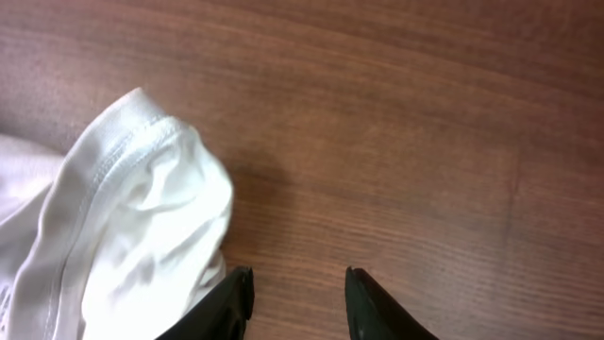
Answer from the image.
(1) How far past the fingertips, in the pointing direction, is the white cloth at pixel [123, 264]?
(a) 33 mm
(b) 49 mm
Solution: (a)
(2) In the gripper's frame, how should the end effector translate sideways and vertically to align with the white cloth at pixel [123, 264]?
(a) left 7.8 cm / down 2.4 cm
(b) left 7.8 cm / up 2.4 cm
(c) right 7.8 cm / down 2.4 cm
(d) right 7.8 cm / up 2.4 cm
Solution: (a)
